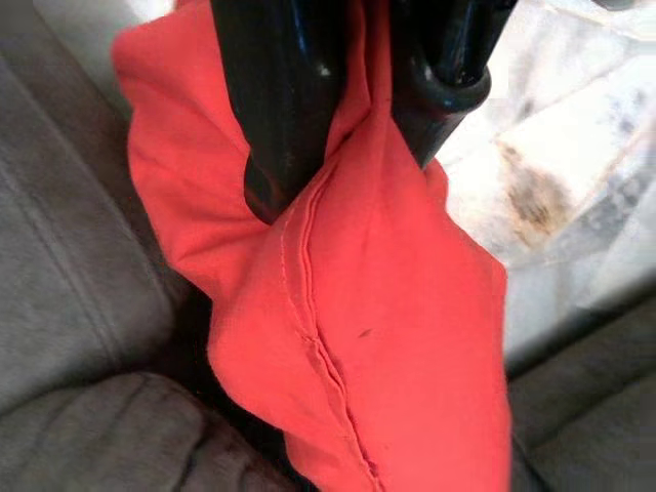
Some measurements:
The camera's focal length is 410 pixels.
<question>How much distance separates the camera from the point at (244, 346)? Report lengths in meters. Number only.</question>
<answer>0.077</answer>
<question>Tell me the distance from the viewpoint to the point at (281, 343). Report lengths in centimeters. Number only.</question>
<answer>7.0</answer>
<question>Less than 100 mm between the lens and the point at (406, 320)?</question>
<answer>Yes</answer>
